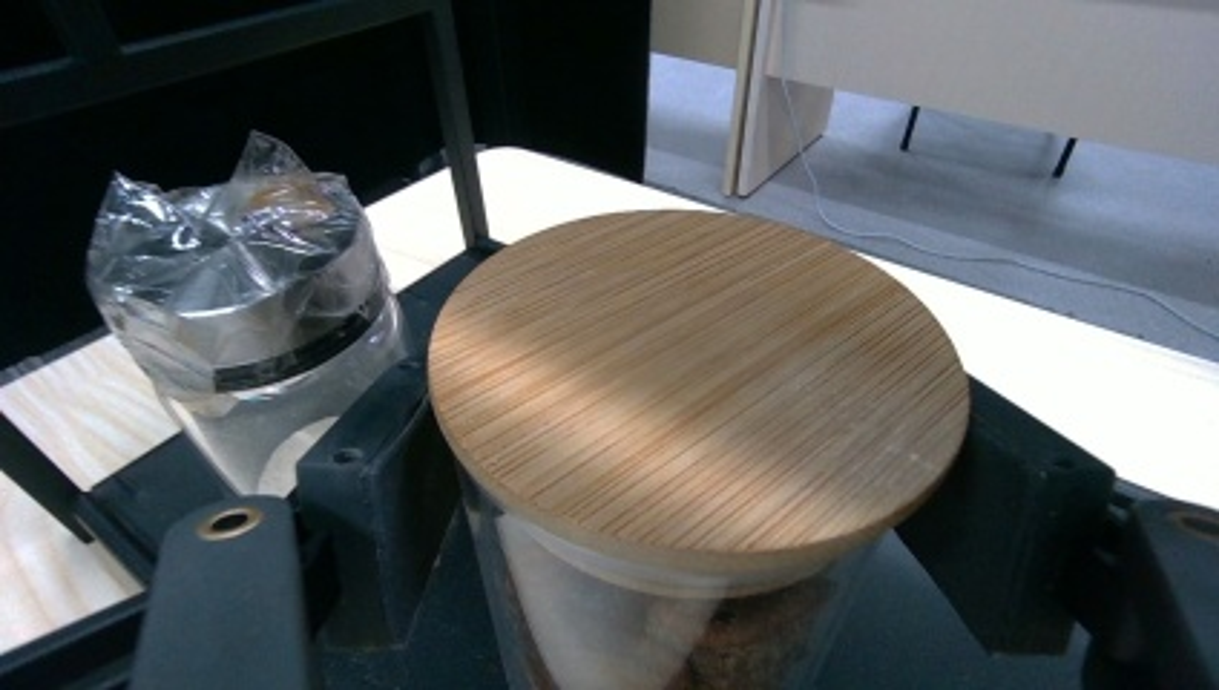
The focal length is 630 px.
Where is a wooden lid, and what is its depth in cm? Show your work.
Pixel: (700, 392)
Opposite edges: (435, 339), (957, 443)
Span in pixels = √((957 − 435)² + (443 − 339)²) = 532 px
Actual span ≈ 5.6 cm
Distance = focal length × actual span ÷ span in pixels = 630 × 5.6 ÷ 532 = 6.6 cm
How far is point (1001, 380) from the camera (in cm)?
26.7
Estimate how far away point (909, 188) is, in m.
1.758
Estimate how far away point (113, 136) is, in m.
0.668
